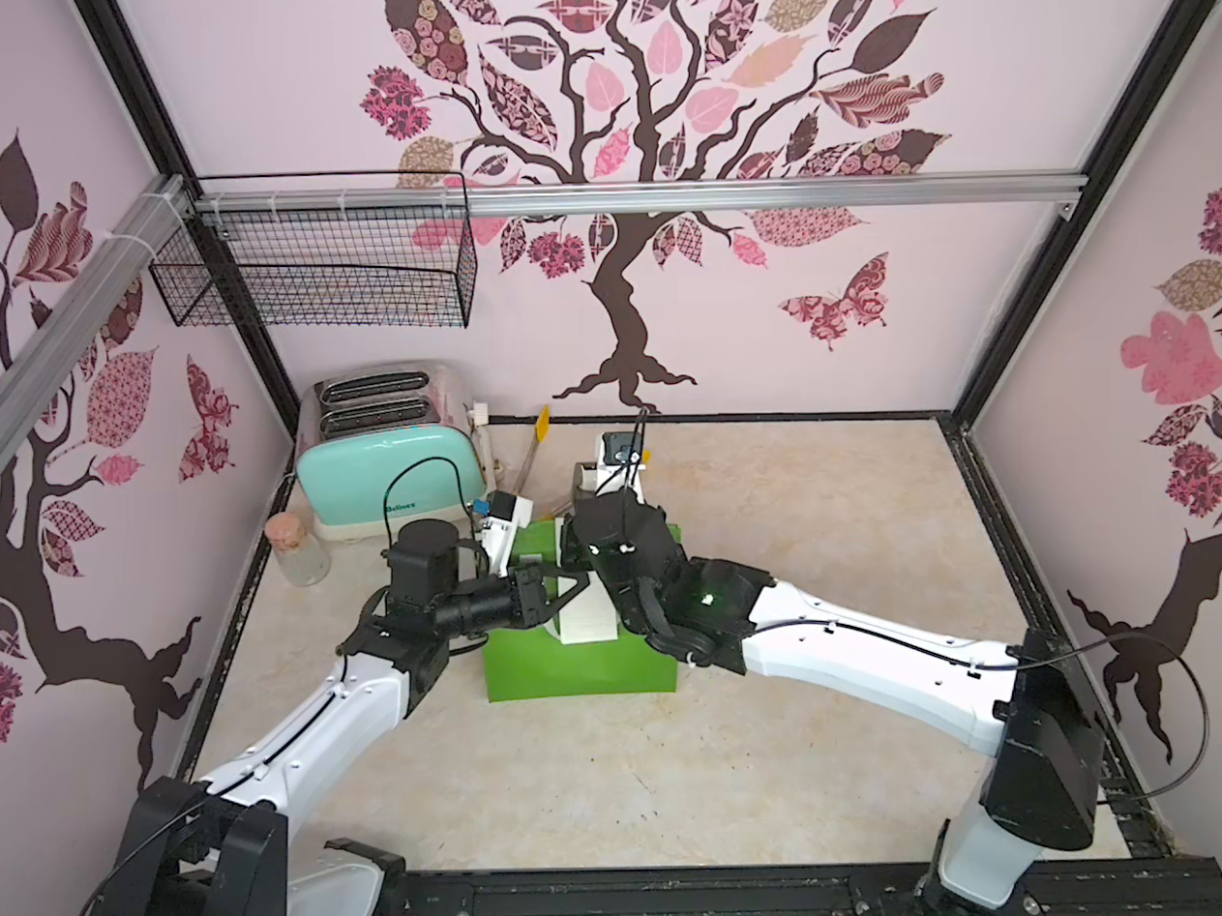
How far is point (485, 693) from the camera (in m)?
0.87
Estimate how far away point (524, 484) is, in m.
1.13
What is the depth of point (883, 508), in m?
1.12
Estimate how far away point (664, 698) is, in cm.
91.6
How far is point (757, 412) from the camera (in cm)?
128.0
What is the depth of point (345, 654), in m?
0.60
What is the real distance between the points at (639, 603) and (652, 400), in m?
0.73
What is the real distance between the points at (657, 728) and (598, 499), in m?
0.43
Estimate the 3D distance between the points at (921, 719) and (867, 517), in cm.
65.6
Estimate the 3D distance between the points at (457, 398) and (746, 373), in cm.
51.2
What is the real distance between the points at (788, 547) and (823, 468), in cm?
17.9
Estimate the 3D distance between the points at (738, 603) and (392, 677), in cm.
29.2
